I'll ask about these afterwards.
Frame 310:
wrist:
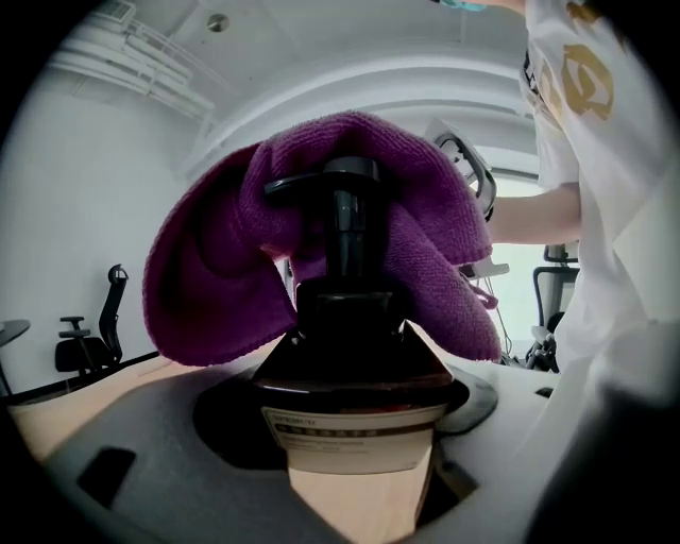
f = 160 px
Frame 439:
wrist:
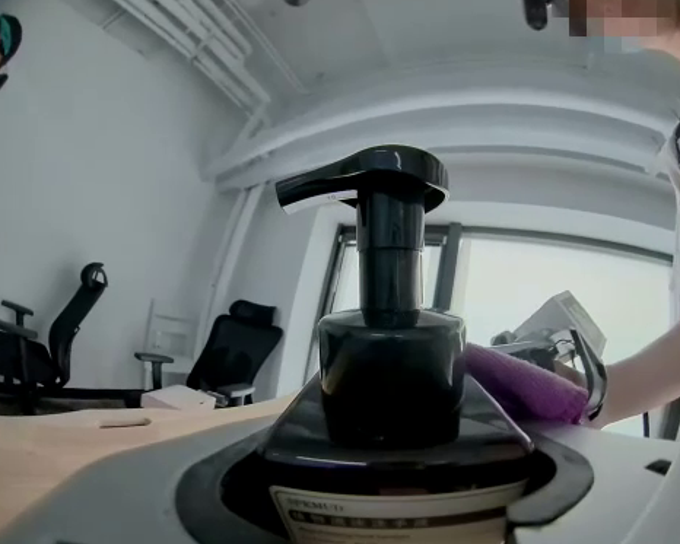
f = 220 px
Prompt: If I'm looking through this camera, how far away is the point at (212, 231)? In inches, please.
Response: 77.0

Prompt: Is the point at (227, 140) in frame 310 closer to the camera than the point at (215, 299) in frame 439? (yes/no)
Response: Yes.

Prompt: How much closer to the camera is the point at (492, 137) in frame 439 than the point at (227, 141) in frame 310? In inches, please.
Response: 7.7

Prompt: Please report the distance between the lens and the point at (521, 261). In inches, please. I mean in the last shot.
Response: 41.8

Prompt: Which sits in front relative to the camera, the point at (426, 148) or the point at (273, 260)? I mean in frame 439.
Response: point at (426, 148)

